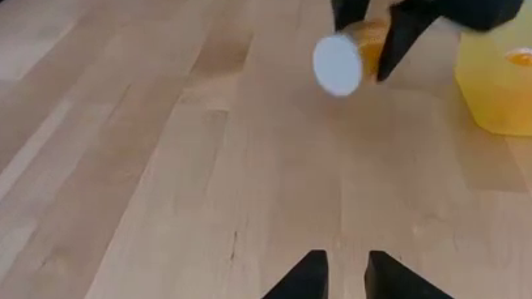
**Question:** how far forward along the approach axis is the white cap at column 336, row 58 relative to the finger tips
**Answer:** Looks like 24.7 cm.

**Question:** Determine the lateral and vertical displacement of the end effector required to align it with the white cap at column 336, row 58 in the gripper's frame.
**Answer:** Move the gripper 1.0 cm right and 4.6 cm up.

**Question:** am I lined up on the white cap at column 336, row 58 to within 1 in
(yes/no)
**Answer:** no

